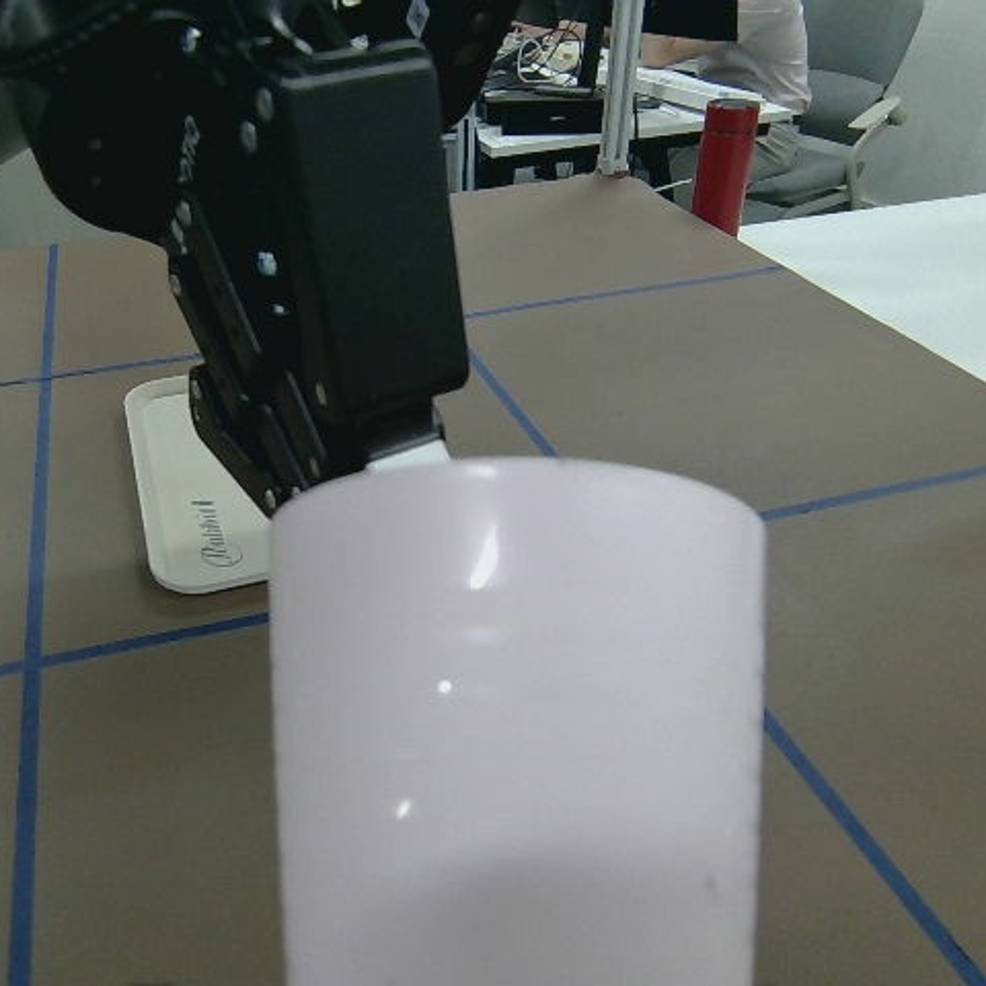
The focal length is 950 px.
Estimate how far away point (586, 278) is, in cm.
105.4
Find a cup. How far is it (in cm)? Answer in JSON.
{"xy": [494, 830], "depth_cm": 15.9}
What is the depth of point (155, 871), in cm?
46.4
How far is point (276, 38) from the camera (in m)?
0.21
